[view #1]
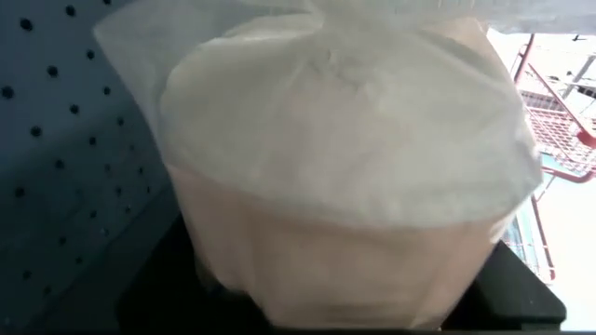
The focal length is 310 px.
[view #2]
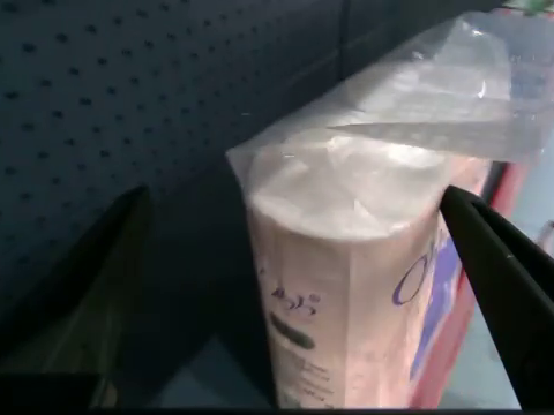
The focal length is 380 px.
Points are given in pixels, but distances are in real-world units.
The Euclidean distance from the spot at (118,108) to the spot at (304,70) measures 32 cm.
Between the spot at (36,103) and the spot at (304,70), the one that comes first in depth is the spot at (36,103).
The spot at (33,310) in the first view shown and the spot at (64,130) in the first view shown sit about 12 cm from each other.
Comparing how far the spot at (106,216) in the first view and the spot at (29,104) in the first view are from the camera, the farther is the spot at (106,216) in the first view.
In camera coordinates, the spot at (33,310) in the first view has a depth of 21 cm.
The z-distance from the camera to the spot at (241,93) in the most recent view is 49 cm.
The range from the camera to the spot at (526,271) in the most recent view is 9 cm.
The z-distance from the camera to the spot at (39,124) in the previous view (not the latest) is 19 cm.
